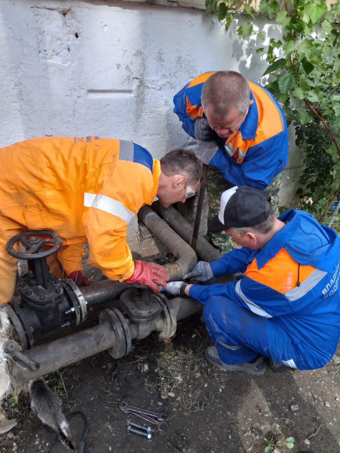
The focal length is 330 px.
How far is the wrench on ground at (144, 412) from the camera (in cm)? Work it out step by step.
Edges: (118, 405), (165, 419)
Physical size ≈ 31.3 cm
Apparent size = sqrt((165 - 118)^2 + (419 - 405)^2) = 49 px
Depth = focal length * physical size / apparent size = 330 * 31.3 / 49 = 210.8 cm
